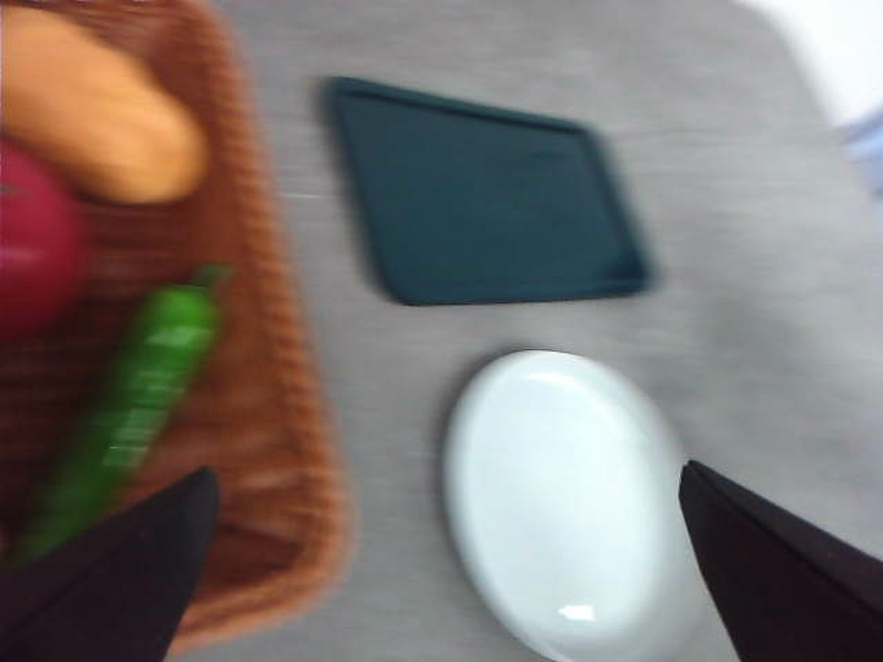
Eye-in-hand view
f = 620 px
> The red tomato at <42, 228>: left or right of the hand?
Left!
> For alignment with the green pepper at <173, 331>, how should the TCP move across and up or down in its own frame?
It's 4.8 inches to the left and 0.9 inches down in the gripper's frame.
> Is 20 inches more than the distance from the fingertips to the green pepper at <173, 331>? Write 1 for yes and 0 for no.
1
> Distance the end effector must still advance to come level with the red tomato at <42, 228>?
Approximately 5.0 inches.
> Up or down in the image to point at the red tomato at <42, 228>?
That's a move up.
